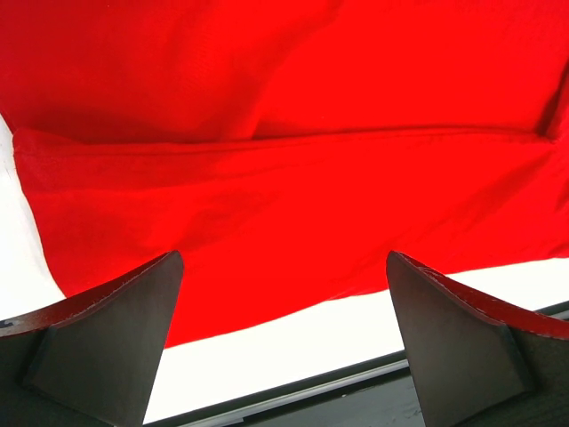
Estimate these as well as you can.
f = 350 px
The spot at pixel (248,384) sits 0.31 metres from the camera.
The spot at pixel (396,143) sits 0.25 metres from the camera.
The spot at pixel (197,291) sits 0.25 metres from the camera.
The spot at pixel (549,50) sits 0.25 metres from the camera.
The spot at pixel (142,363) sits 0.11 metres from the camera.
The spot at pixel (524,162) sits 0.28 metres from the camera.
